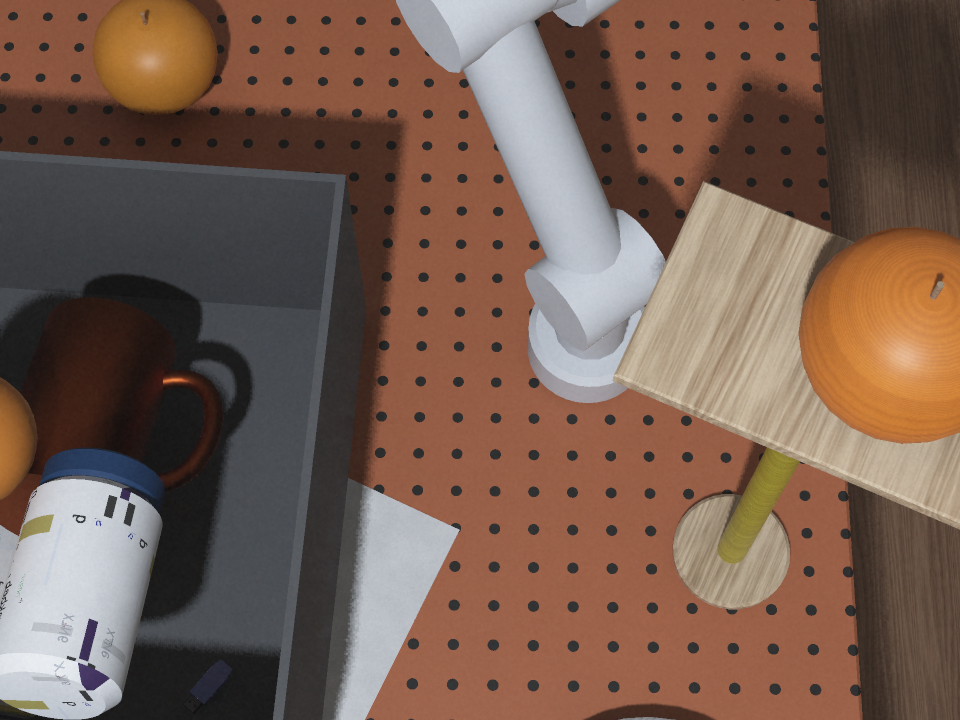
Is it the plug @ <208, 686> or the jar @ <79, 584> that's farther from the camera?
the plug
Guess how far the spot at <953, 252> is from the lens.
61.0 cm
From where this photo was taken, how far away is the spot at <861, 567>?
167.0 cm
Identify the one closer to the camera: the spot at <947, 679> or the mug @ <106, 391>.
the mug @ <106, 391>
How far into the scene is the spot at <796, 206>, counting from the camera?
103.5 cm
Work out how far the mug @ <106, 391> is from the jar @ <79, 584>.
14.0 cm
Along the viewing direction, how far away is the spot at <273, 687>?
92.9 cm
